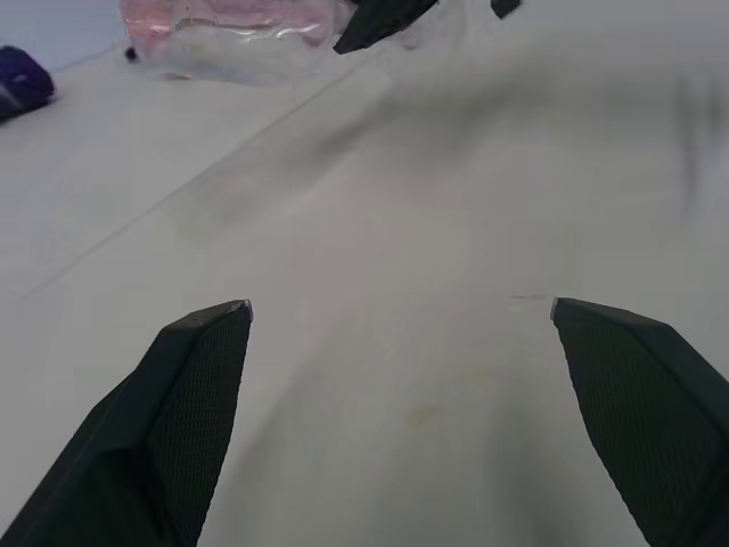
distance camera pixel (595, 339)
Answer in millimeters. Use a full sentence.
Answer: Along the camera's viewing axis, pixel (595, 339) is 86 mm out.
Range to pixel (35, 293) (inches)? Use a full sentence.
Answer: The estimated depth of pixel (35, 293) from the camera is 9 in.
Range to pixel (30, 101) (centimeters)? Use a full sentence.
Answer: Pixel (30, 101) lies at roughly 44 cm from the camera.
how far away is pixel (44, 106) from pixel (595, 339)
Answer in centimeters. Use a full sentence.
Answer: As the crow flies, pixel (595, 339) to pixel (44, 106) is 56 cm.
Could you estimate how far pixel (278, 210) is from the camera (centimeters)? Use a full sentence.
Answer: From the viewpoint of this photo, pixel (278, 210) is 26 cm away.
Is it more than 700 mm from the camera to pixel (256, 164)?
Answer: Nope
